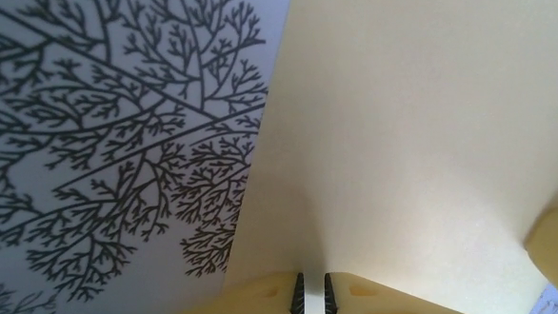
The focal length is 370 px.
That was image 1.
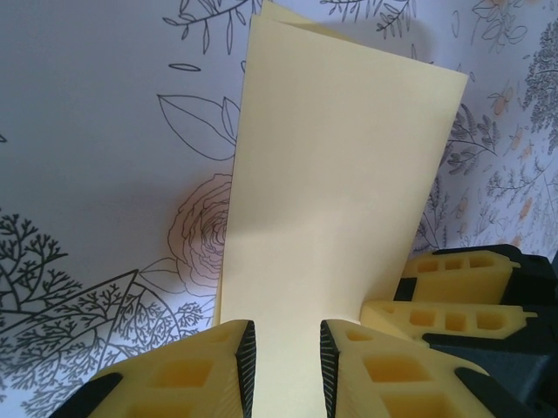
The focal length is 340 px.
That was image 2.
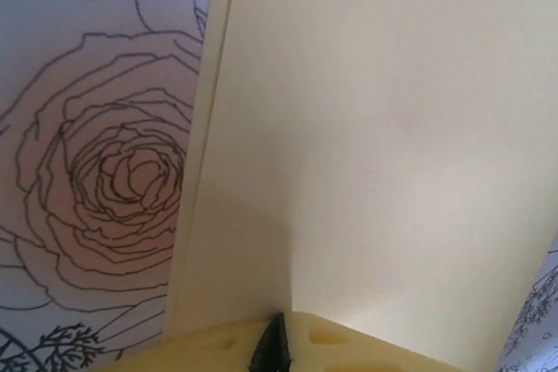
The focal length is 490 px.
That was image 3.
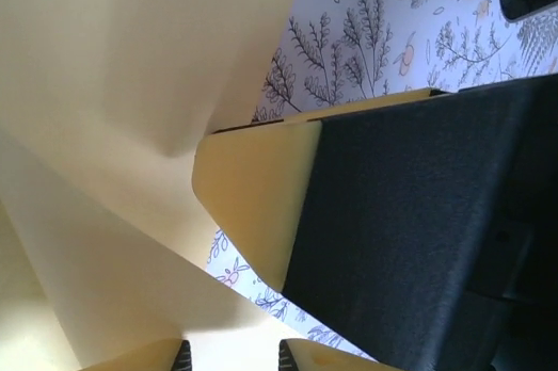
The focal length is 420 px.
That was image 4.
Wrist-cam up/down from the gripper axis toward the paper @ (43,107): Up.
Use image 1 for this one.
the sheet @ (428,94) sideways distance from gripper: Right: 2.9 cm.
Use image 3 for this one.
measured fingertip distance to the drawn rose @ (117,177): 4.7 cm.
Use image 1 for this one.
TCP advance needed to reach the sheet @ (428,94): 2.2 cm.
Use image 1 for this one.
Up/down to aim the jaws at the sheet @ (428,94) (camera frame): Up.
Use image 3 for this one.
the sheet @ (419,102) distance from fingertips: 5.1 cm.
